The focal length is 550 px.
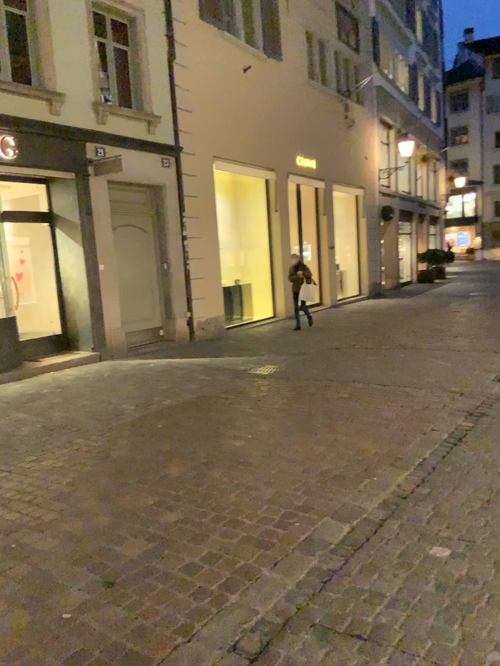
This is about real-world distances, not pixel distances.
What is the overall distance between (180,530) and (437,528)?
1.30 m

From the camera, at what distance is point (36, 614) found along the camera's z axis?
2221mm

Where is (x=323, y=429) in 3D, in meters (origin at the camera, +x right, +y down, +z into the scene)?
(0.60, 0.84, 4.48)

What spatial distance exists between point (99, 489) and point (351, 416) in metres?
2.29

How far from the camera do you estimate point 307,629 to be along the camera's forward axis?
205 cm

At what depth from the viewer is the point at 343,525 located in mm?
2836

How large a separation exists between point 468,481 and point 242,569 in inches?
63.1

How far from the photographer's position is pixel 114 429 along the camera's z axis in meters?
4.75

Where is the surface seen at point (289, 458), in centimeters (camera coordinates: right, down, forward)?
(28, 93, 386)

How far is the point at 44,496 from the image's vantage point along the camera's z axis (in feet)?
11.2

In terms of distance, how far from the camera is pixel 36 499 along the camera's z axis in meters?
3.38

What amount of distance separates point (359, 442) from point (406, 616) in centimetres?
208

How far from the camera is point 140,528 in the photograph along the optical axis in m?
2.91

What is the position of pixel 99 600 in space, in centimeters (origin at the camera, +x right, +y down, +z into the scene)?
(-62, 114, 229)

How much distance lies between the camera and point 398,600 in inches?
85.4

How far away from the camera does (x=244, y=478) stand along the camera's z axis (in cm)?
352
